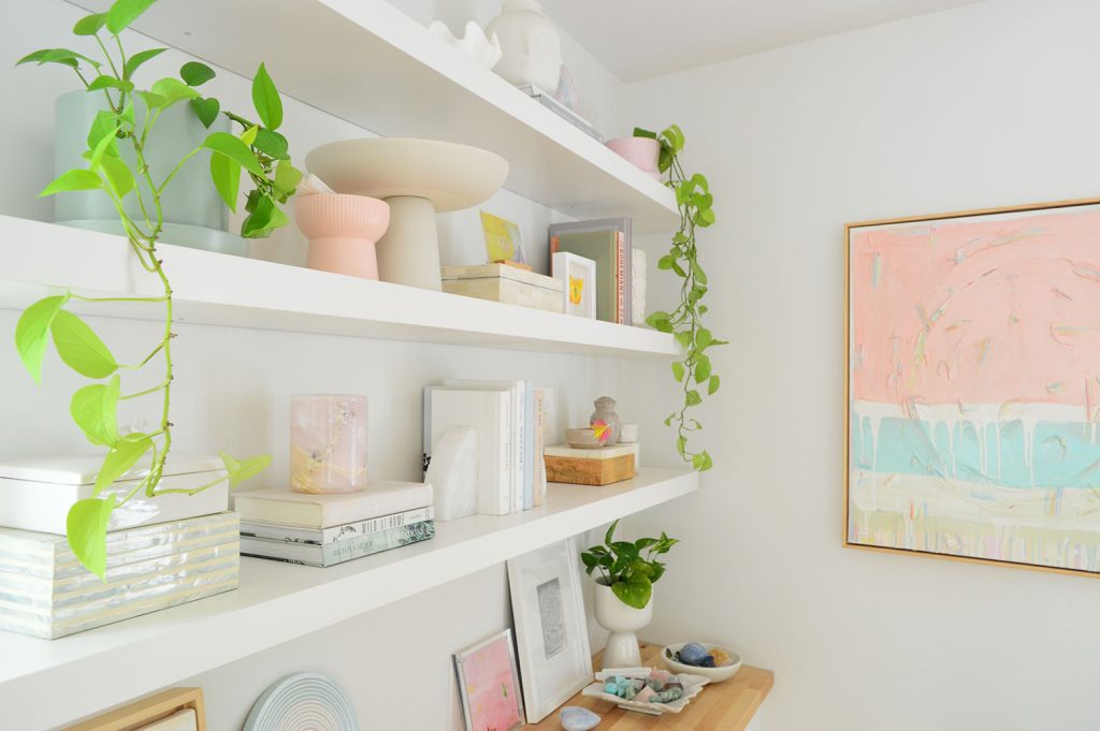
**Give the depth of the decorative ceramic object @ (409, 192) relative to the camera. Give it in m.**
1.243 meters

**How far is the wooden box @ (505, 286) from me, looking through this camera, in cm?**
137.0 centimeters

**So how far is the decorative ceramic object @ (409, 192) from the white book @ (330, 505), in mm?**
406 millimeters

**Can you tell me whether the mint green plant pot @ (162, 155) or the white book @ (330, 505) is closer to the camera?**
The mint green plant pot

